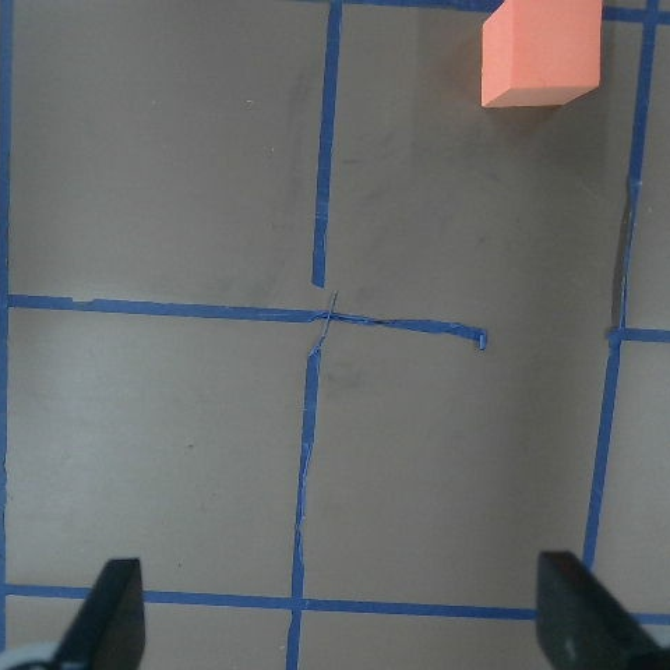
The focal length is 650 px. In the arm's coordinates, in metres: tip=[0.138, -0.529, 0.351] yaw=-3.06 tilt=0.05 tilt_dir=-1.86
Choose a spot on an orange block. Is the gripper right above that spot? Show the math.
Orange block: pixel (543, 53)
Where the gripper would land: (299, 385)
Offset right in the picture ~ 0.164 m
Offset up in the picture ~ 0.225 m
Picture right, in the arm's axes = (cos(yaw), sin(yaw)) = (cos(-3.06), sin(-3.06)) = (-0.997, -0.082)
Picture up, in the arm's axes = (-sin(yaw), cos(yaw)) = (0.082, -0.997)
Move = offset right * picture right + offset up * picture up = 0.164 * (-0.997, -0.082) + 0.225 * (0.082, -0.997) = (-0.145, -0.238) m
Goal = tip + move = (0.138, -0.529) + (-0.145, -0.238) = (-0.007, -0.767) m
Length of the move = sqrt((-0.145)**2 + (-0.238)**2) = 0.279 m
Lined up (within 0.02 m)? 0.279 >= 0.02, so no
